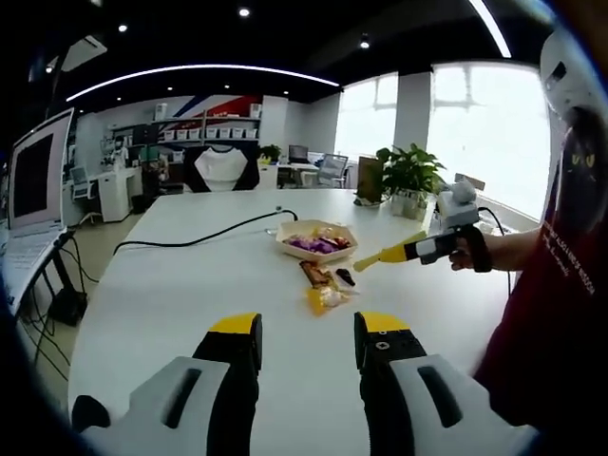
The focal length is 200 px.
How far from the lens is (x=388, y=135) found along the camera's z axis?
2819 millimetres

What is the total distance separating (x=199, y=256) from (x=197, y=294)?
0.426ft

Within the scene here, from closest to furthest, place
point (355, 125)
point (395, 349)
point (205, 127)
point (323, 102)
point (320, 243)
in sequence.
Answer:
point (395, 349) → point (320, 243) → point (355, 125) → point (205, 127) → point (323, 102)

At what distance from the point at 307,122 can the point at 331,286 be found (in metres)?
5.53

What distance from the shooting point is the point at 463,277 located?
405 mm

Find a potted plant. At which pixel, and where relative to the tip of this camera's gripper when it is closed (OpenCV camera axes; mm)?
(410, 176), offset (493, -291, 736)

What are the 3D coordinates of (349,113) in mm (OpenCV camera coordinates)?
(810, -2307, 3594)

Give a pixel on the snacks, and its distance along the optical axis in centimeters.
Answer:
(323,298), 31.1 centimeters

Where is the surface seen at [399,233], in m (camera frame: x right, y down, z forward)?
(0.325, 0.027, 0.674)

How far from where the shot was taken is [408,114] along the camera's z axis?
232.5 cm

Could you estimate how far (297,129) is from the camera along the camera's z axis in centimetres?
495.0

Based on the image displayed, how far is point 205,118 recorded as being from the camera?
3746 millimetres

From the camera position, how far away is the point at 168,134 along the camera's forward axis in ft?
11.47

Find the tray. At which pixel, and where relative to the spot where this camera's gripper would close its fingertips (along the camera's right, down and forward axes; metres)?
(313, 256), offset (0.011, 0.013, 0.292)

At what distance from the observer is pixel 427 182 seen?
0.86m

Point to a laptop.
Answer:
(38, 180)

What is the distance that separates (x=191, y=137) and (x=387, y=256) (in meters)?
4.99

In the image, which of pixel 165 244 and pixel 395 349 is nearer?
pixel 395 349

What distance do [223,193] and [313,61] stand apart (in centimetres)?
337.2

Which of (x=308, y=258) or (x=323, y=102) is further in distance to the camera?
(x=323, y=102)

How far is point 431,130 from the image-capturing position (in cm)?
207.5

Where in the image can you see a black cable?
(205,237)
